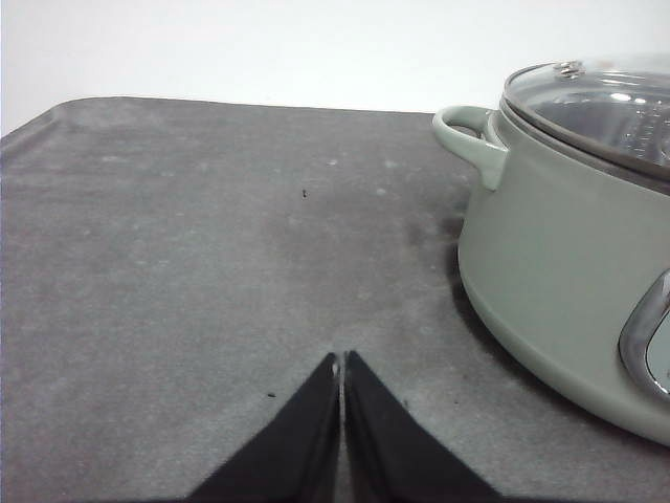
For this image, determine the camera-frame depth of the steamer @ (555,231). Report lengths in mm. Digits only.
222
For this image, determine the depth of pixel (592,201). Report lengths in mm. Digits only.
204
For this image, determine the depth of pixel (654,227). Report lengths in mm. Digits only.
187
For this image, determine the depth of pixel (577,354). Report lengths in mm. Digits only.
229
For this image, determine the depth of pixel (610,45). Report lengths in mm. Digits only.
689
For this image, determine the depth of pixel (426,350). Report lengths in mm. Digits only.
297
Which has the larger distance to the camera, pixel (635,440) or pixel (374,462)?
pixel (635,440)
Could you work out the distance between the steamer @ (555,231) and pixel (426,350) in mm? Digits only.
114
